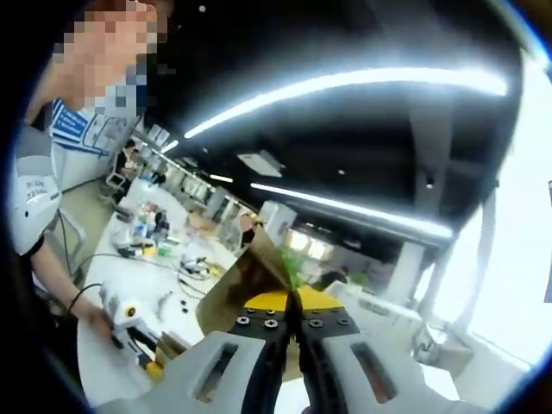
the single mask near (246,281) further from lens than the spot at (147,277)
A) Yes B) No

B)

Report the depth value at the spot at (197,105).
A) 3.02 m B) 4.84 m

A)

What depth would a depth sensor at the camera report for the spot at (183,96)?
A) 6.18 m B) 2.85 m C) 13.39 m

B)

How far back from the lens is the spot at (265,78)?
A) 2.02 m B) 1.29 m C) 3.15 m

A)

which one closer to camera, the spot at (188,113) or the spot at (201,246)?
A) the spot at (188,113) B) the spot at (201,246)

B)

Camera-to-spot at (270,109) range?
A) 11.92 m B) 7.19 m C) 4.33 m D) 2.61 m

D)

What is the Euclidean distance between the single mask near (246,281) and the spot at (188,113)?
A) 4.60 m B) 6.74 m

A)

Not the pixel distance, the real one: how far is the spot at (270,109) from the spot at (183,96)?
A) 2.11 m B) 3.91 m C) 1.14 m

A)

